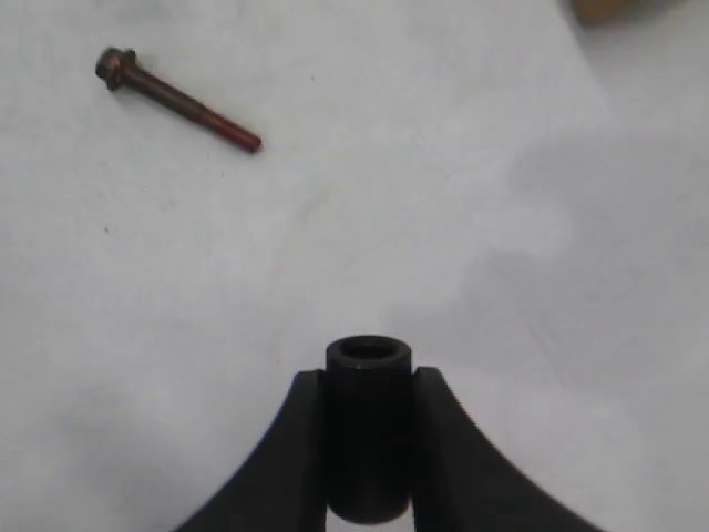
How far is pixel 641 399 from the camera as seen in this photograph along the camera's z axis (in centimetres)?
29.5

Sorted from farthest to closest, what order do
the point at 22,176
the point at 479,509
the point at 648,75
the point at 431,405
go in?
the point at 648,75, the point at 22,176, the point at 431,405, the point at 479,509

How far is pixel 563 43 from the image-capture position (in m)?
0.265

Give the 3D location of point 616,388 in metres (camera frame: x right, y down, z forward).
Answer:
(0.135, 0.077, 0.292)

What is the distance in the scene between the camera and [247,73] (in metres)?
0.250

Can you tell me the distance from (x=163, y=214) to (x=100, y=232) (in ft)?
0.096

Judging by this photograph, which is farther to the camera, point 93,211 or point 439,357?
point 439,357

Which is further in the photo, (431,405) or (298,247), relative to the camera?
(298,247)

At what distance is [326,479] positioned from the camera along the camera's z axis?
0.260 ft

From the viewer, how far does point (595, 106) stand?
27.1cm

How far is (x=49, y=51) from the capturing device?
0.239 metres

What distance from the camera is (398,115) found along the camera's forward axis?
26.0 centimetres

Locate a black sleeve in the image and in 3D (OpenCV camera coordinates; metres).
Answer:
[368,444], at (0.001, 0.038, 0.105)

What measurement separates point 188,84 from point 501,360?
20.3 centimetres

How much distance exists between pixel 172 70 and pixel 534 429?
0.252 meters

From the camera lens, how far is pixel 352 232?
265 millimetres

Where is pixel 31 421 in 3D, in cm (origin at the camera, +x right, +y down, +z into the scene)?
(-15.6, 8.4, 26.0)

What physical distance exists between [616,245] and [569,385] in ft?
0.252
